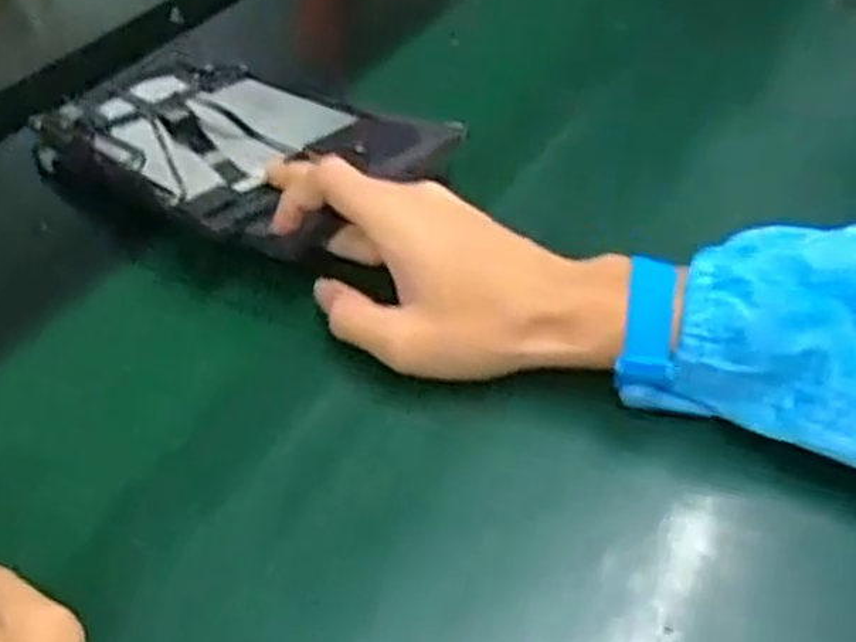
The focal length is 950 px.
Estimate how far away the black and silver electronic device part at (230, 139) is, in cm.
60.7
